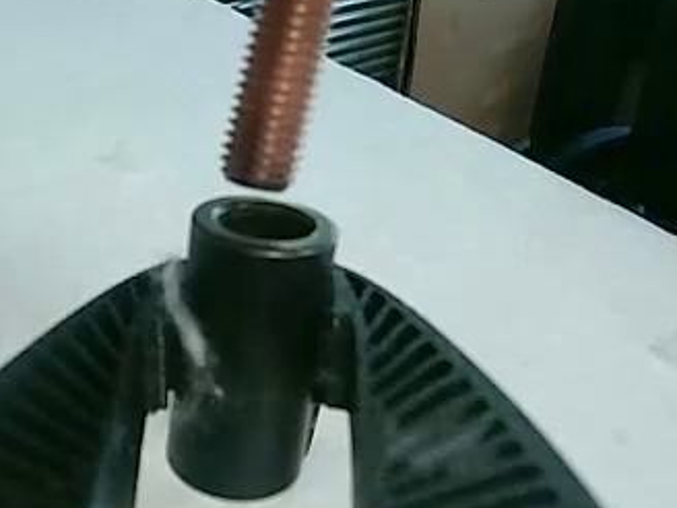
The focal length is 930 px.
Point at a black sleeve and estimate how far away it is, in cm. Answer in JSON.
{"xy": [254, 345], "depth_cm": 12.5}
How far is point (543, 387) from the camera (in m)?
0.357
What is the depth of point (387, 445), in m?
0.100
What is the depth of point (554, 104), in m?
1.912
